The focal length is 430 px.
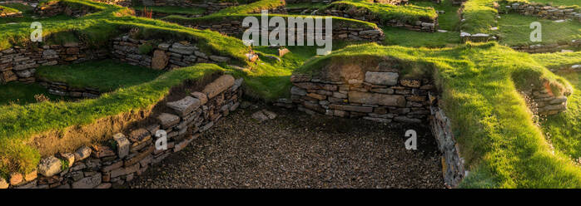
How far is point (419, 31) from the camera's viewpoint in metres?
22.5

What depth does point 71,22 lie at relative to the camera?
55.7 ft

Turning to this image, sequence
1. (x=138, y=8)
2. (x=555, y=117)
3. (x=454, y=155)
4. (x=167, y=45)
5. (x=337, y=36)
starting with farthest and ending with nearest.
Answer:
(x=138, y=8) > (x=337, y=36) > (x=167, y=45) > (x=555, y=117) > (x=454, y=155)

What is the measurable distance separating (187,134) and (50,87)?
21.2 feet

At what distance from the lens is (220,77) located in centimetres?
1139

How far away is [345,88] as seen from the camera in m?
10.7

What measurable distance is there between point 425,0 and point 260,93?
97.4 feet

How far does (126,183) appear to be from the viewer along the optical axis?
838 cm

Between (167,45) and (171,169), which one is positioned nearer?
(171,169)

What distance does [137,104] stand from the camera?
9048mm

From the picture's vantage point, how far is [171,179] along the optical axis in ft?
28.2

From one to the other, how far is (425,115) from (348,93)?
1.92 m

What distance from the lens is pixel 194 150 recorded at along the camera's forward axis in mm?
9578

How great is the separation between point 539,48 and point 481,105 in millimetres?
11643

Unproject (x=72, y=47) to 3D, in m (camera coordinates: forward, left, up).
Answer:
(14.84, 7.52, 1.92)

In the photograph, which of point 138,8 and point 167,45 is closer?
point 167,45

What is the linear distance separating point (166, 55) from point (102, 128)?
6.58 m

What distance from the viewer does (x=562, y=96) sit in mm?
9806

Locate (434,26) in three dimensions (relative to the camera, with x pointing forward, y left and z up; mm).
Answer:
(22498, -7489, 3995)

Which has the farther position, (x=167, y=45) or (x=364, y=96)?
(x=167, y=45)

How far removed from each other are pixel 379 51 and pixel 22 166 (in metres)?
8.45

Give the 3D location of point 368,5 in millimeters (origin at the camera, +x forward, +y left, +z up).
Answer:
(24887, -4510, 5693)

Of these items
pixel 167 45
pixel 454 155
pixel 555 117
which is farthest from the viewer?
pixel 167 45
